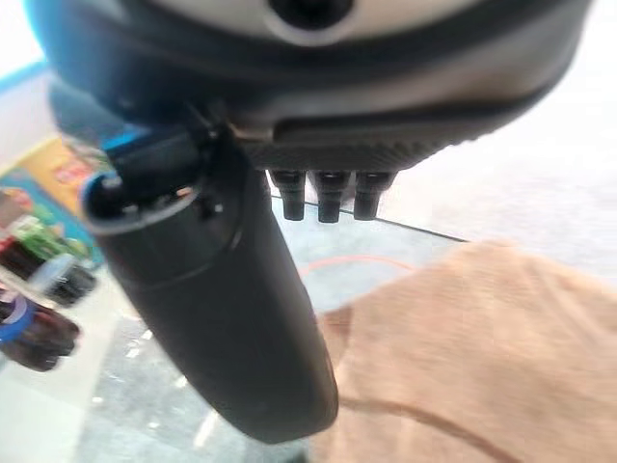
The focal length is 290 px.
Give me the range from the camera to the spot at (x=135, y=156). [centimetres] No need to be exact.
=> ~5 cm
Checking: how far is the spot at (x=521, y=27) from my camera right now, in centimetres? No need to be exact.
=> ~4 cm
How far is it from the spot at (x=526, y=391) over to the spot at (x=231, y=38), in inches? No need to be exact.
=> ~7 in
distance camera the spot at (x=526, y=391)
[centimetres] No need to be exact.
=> ~14 cm
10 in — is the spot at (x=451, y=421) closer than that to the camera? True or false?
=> True
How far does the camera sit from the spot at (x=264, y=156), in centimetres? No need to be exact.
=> ~6 cm
